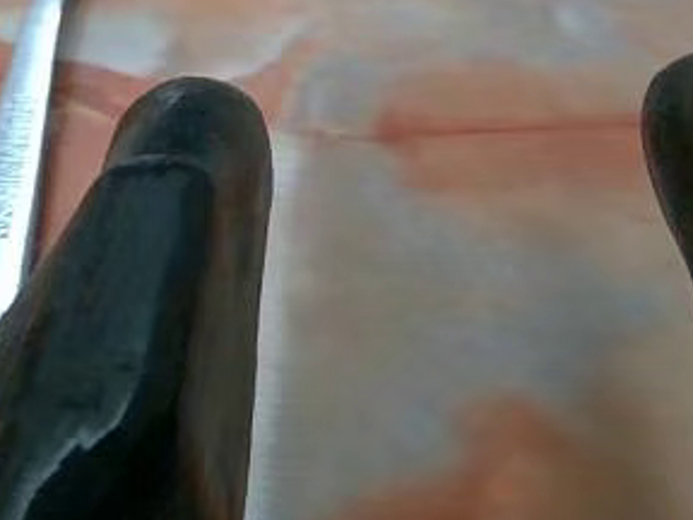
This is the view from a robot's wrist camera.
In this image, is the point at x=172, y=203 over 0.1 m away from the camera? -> no
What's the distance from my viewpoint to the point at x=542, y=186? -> 0.165 m
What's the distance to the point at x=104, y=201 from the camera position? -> 0.072 m
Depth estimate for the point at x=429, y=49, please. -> 0.186 m
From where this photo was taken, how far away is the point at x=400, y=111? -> 0.173 m
